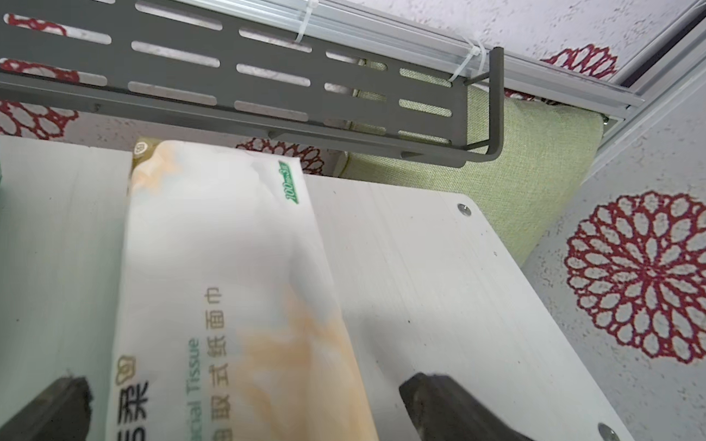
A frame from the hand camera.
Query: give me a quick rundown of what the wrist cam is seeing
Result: A pack of facial tissues lies on a white board, with a grey slotted metal rack above it. Behind are a green fabric cushion and a pale speckled surface with red lacy round patterns. Dark, blurry gripper tips show at the bottom edge.
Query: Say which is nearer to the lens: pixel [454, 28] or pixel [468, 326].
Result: Pixel [468, 326].
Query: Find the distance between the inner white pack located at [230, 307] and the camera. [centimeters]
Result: 12 cm.
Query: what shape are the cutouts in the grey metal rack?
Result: long rounded slots
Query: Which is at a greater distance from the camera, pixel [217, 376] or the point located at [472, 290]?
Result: The point located at [472, 290].
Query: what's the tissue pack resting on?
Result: It's resting on the white board.
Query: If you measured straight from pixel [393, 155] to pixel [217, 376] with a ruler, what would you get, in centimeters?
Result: 29 cm.
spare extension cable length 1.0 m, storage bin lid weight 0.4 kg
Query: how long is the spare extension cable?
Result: 1.0 m
